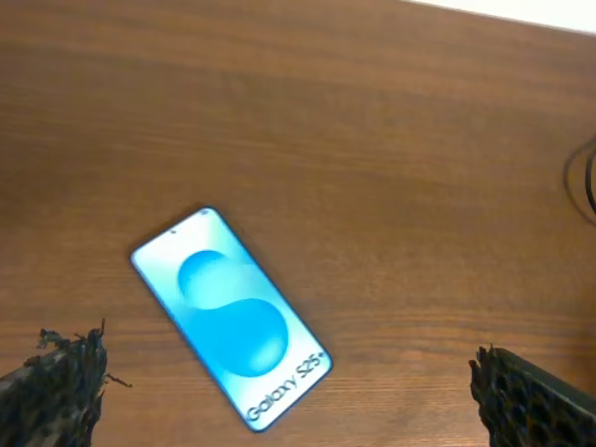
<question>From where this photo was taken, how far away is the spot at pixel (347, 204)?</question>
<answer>36.2 centimeters.</answer>
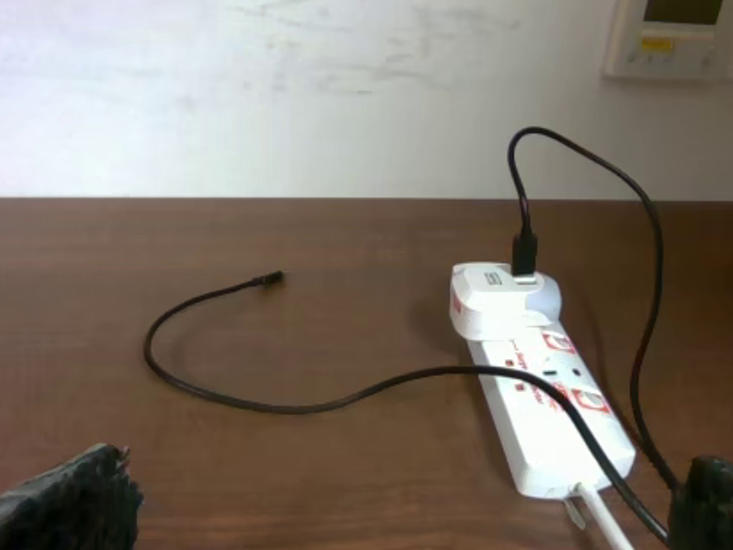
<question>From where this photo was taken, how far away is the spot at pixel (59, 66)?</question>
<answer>53.7 centimeters.</answer>
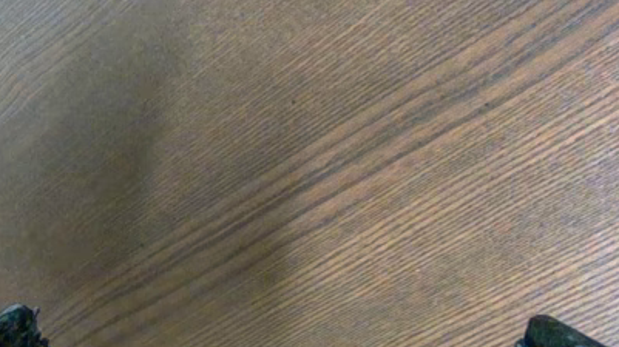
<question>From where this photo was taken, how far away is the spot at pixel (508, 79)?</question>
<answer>21.2 centimeters.</answer>
